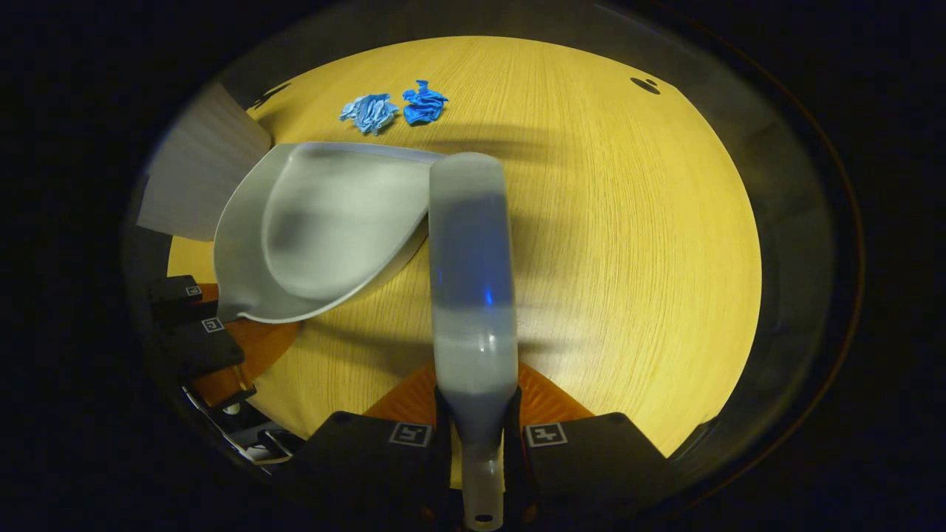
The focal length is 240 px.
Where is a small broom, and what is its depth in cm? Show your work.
Location: (473, 281)
Endpoints: (433, 345), (516, 340)
Size in the image = √((516 − 433)² + (345 − 340)²) = 83 px
Physical size ≈ 3.7 cm
Depth = focal length × physical size / size in the image = 240 × 3.7 / 83 = 10.7 cm
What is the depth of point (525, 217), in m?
0.159
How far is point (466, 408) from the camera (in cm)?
9.2
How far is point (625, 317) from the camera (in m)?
0.145
